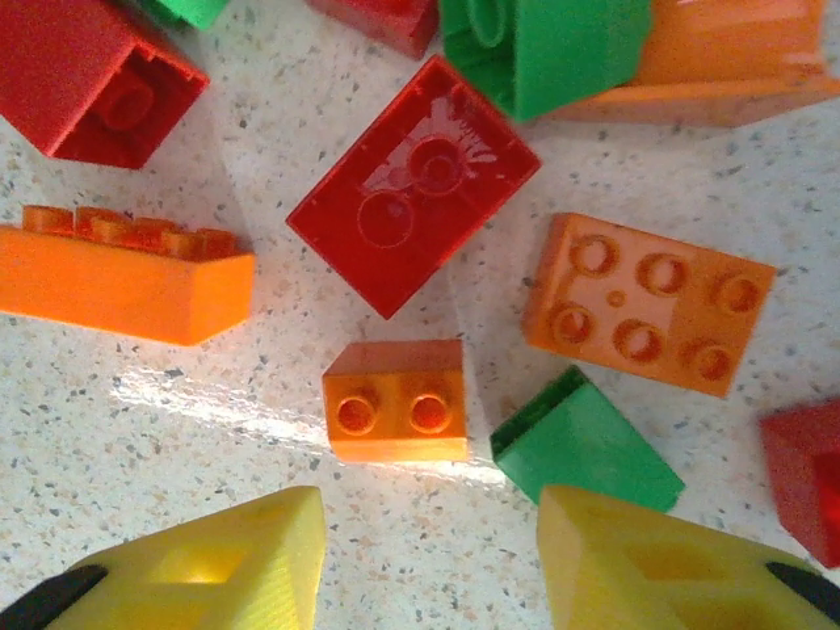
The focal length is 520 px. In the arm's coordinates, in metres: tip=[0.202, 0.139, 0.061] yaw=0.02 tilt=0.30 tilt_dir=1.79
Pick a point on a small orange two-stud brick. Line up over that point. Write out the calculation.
Small orange two-stud brick: at (397, 400)
Where the gripper would land: (435, 456)
Error right in the picture ≈ -0.009 m
Error up in the picture ≈ 0.013 m
Picture right, in the arm's axes = (cos(yaw), sin(yaw)) = (cos(0.02), sin(0.02)) = (1.000, 0.020)
Picture up, in the arm's axes = (-sin(yaw), cos(yaw)) = (-0.020, 1.000)
Move = error right × picture right + error up × picture up = -0.009 × (1.000, 0.020) + 0.013 × (-0.020, 1.000) = (-0.009, 0.013) m
Goal = tip + move = (0.202, 0.139) + (-0.009, 0.013) = (0.193, 0.152) m
Length of the move = √((-0.009)² + 0.013²) = 0.016 m
Already lined up (within 0.02 m)? 0.016 < 0.02, so yes
